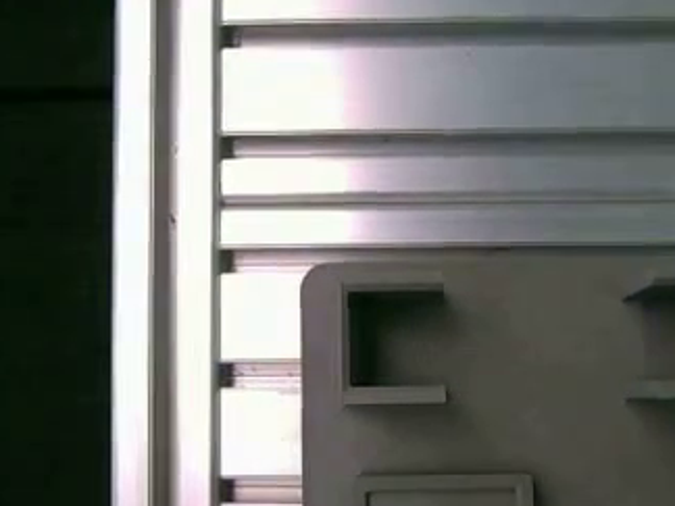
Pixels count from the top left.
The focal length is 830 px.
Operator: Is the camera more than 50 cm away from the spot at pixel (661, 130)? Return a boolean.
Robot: False
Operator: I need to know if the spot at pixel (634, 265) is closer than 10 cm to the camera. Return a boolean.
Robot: False
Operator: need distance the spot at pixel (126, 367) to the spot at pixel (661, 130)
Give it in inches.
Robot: 8.0
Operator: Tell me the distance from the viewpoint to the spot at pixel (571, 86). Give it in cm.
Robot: 29.1
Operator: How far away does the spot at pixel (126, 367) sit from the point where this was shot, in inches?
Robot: 11.4
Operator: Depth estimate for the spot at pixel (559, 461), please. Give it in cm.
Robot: 26.5
